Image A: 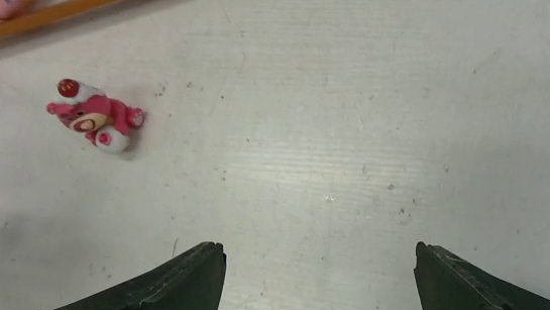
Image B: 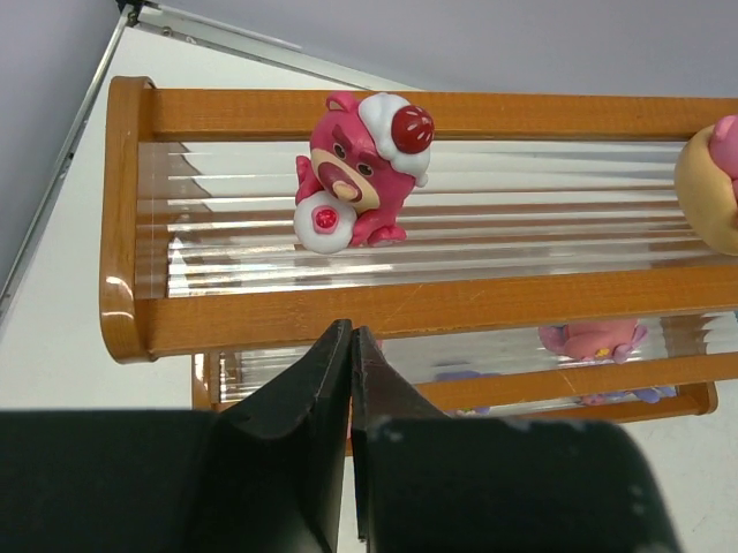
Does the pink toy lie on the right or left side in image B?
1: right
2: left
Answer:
1
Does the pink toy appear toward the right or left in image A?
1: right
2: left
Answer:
2
